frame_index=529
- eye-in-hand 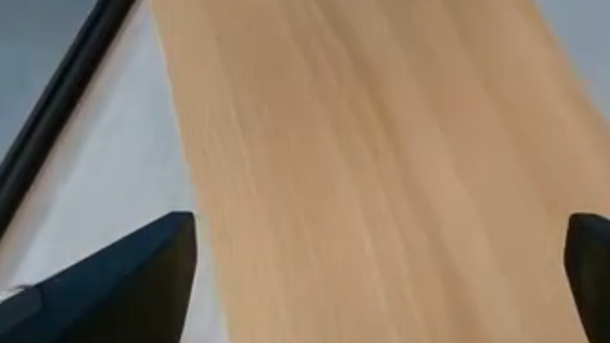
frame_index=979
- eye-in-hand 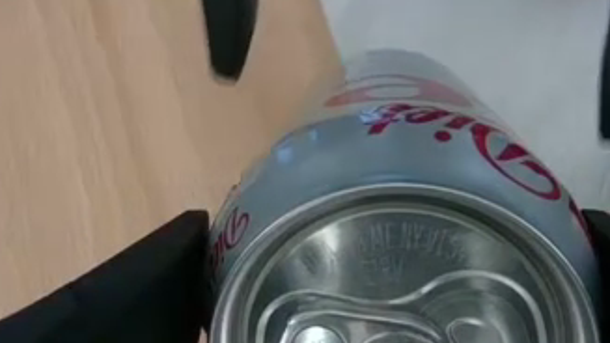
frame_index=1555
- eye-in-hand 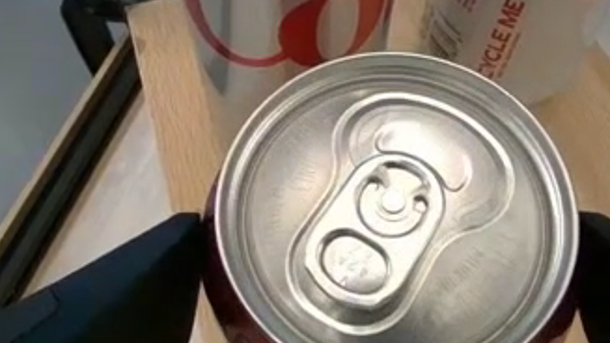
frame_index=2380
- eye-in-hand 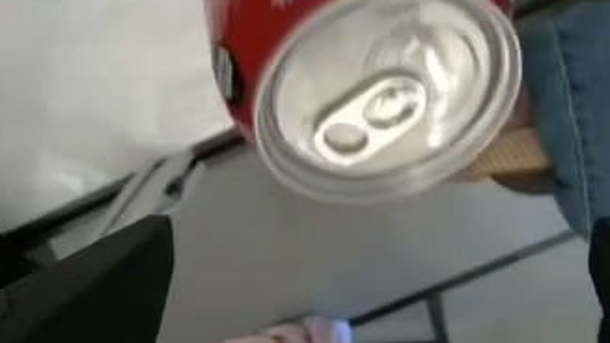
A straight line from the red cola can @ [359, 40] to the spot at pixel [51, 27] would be 147 millimeters long.
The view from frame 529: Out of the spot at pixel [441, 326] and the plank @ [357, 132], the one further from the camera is the plank @ [357, 132].
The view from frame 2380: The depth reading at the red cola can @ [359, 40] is 110 millimeters.
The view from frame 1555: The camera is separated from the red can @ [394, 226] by 95 millimeters.
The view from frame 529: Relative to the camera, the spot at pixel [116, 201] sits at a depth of 455 millimeters.
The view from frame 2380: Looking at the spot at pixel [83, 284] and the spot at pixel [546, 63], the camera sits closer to the spot at pixel [83, 284].
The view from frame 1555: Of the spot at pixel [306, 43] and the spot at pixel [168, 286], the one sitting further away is the spot at pixel [306, 43].
